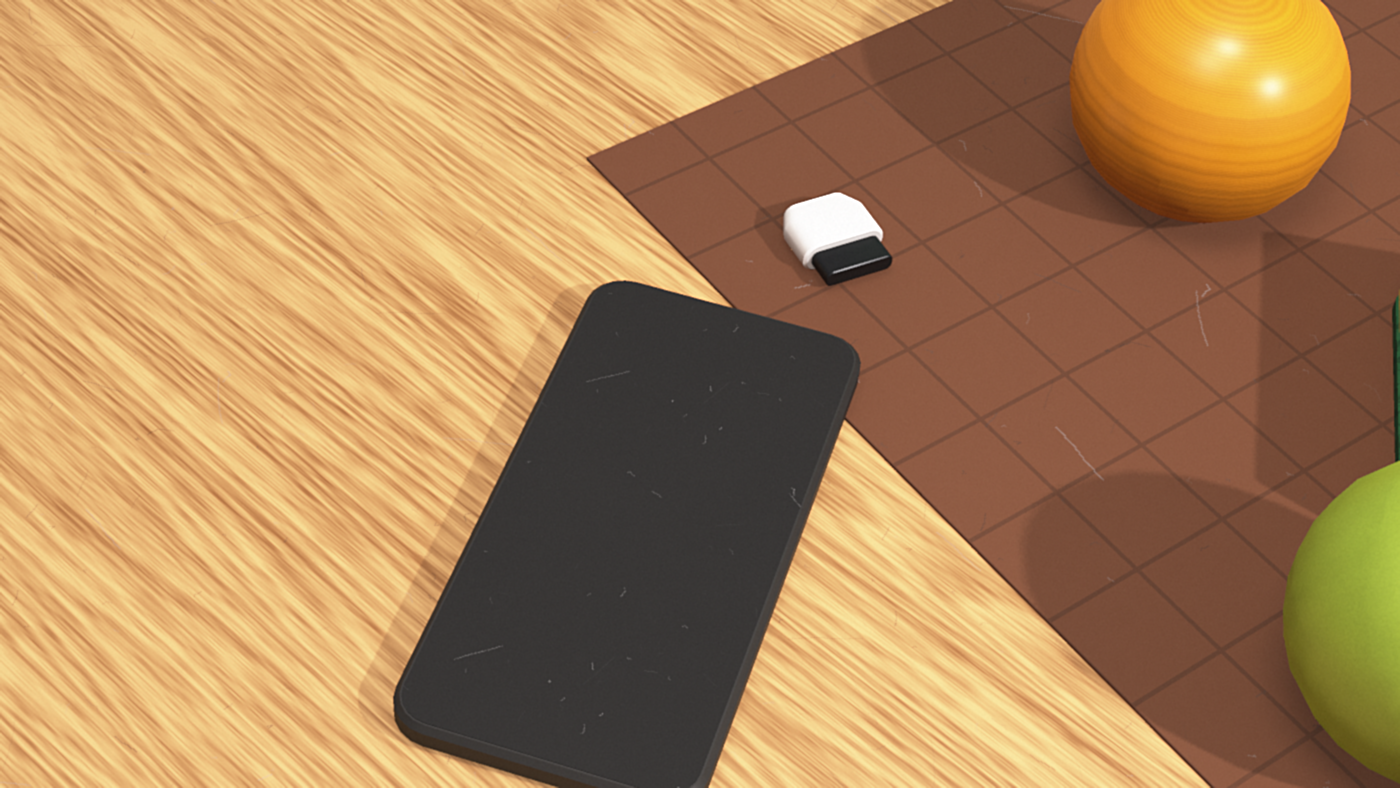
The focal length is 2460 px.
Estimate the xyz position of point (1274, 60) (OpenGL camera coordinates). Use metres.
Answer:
(0.156, 0.090, -0.666)

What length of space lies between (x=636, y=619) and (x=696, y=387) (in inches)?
3.11

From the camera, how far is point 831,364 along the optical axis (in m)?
0.657

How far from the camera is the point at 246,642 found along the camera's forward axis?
1.947ft

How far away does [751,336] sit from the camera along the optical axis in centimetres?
66.2

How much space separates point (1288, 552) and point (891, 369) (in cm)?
11.6

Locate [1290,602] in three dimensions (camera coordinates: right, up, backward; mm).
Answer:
(138, -49, -574)

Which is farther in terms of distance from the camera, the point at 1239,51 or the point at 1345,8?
the point at 1345,8

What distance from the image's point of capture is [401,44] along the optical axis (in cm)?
74.9

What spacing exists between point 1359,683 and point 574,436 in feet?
0.673

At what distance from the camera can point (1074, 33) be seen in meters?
0.774

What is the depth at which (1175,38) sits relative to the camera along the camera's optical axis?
2.197 ft

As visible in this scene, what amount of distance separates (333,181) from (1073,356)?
21.6cm

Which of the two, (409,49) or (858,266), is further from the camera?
(409,49)

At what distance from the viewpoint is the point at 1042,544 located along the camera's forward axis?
631 mm

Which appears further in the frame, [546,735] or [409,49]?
[409,49]

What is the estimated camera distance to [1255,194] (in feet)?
2.241
